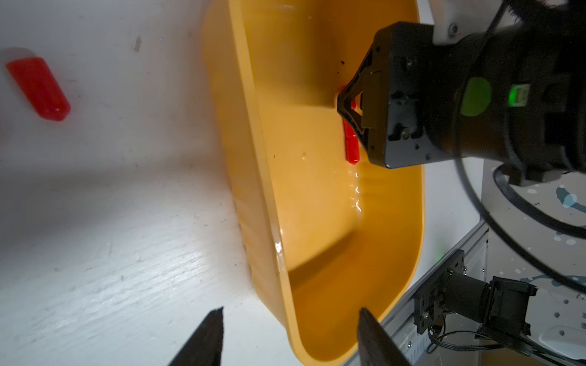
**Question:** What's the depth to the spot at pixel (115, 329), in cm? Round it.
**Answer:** 14 centimeters

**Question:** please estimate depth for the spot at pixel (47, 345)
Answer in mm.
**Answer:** 118 millimeters

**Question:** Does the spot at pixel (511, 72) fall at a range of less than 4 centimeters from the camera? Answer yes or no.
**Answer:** No

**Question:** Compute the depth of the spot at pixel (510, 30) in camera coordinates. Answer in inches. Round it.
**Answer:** 4 inches

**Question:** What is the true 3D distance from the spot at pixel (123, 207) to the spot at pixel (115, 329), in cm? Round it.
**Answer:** 6 centimeters

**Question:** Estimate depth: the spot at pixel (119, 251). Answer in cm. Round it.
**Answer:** 13 centimeters

